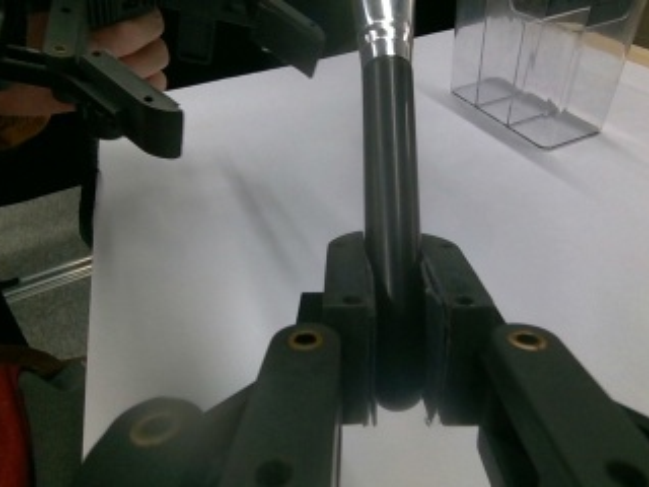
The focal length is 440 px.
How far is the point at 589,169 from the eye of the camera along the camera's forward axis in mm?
291

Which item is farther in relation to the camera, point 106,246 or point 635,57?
point 635,57

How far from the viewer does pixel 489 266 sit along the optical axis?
0.24m

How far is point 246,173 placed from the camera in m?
0.34

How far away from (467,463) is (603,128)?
0.29 meters

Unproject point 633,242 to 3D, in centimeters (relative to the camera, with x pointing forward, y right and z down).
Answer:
(23.7, 17.4, -0.1)

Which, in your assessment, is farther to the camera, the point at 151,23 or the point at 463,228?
the point at 463,228

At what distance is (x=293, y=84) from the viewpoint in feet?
1.50

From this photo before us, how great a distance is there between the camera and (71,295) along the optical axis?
1.23 metres

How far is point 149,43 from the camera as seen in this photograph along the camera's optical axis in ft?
0.76

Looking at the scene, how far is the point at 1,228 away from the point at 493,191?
5.572 ft

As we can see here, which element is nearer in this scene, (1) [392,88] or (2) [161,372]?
(1) [392,88]

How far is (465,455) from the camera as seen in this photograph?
0.17 metres

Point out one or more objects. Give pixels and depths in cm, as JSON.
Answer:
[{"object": "silver ferrule", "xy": [386, 29], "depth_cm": 8.9}, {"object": "black brush handle", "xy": [392, 203], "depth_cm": 8.4}]

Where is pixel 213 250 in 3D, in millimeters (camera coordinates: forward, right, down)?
(275, -67, 4)

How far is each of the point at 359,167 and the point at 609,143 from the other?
186mm

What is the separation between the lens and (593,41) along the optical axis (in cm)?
27.1

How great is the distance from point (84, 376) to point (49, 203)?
4.964 ft
